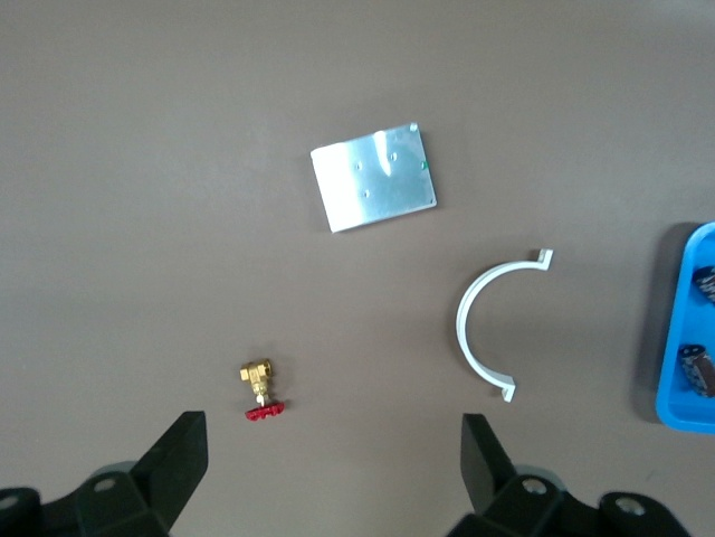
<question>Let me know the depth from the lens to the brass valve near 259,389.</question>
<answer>Approximately 57.2 cm.</answer>
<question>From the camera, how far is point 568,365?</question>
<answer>Approximately 56.7 cm.</answer>
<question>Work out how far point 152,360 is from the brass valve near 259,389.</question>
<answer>Approximately 16.1 cm.</answer>
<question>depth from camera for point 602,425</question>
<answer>Approximately 57.5 cm.</answer>
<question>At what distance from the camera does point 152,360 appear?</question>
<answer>Approximately 59.8 cm.</answer>
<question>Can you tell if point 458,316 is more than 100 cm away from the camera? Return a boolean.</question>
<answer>False</answer>
